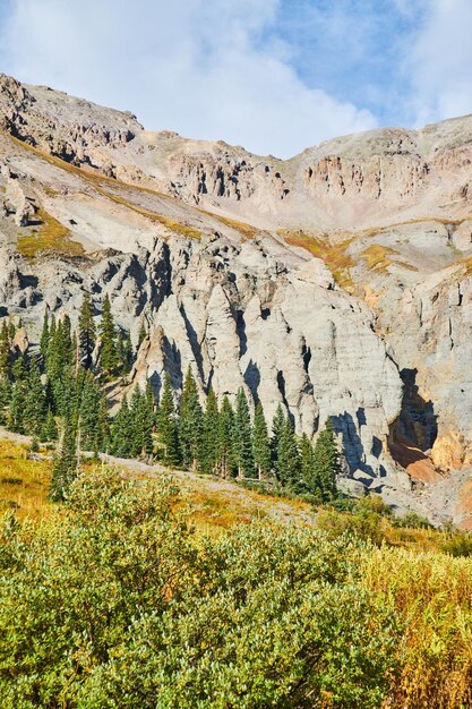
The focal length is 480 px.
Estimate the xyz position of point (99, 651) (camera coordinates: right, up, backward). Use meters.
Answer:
(-3.66, -7.94, -12.96)

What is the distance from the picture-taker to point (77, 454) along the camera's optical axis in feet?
171

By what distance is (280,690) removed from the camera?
397 inches

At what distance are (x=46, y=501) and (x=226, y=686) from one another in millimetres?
32681

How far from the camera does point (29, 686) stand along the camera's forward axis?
10.3m

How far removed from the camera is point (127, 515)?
1590cm

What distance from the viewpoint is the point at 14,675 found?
11570mm

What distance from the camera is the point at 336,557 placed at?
16.4 meters

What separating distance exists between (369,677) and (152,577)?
666 cm

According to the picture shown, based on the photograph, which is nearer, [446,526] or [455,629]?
[455,629]

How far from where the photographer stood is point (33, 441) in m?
62.7

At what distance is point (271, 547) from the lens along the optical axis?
16156 millimetres

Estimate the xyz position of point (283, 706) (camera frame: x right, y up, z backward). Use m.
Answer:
(1.03, -7.62, -10.52)

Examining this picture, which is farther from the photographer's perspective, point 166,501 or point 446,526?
point 446,526

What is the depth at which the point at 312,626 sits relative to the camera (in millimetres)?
11234

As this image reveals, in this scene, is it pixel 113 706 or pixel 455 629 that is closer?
pixel 113 706

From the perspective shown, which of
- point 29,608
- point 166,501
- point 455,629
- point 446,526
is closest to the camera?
point 29,608

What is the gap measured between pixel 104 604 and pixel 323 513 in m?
46.2

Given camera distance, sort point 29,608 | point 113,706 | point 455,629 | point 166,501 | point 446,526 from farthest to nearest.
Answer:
1. point 446,526
2. point 166,501
3. point 455,629
4. point 29,608
5. point 113,706

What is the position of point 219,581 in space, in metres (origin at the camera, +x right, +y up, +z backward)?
(-0.52, -6.98, -14.92)

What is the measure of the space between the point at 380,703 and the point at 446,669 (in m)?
3.53

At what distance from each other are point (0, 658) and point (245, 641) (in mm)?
5715

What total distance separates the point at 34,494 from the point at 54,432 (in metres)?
41.4
